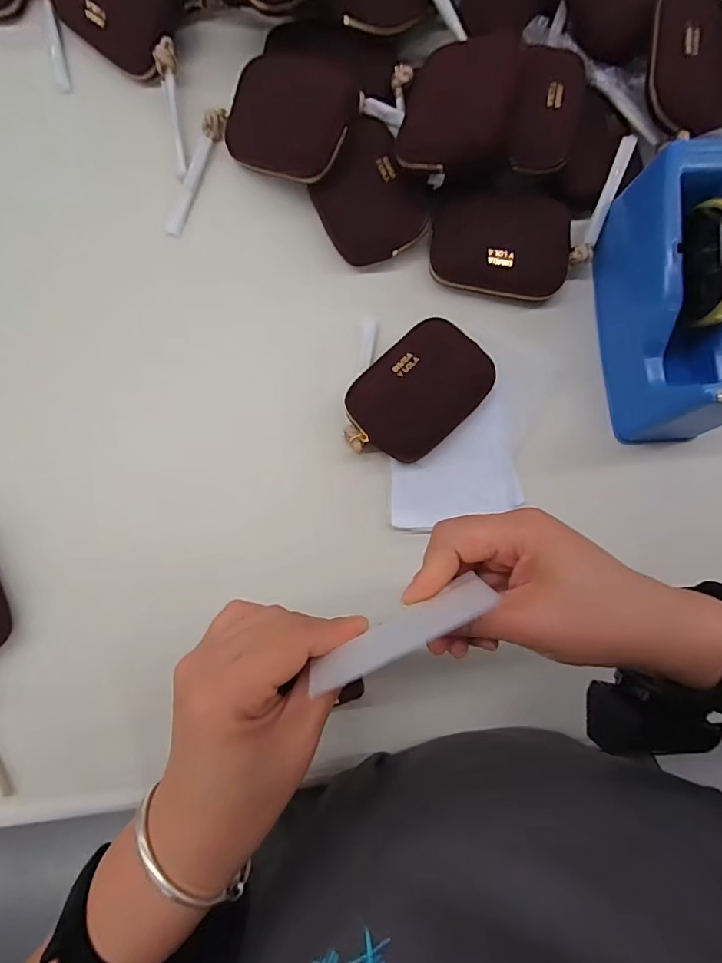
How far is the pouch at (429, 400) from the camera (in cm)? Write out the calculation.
Edge pixels: (354, 450), (474, 342)
Actual size ≈ 13.1 cm
Size in the image = √((474 − 354)² + (450 − 342)²) = 161 px
Focal length ≈ 460 px
Distance = focal length × actual size / size in the image = 460 × 13.1 / 161 = 37.4 cm
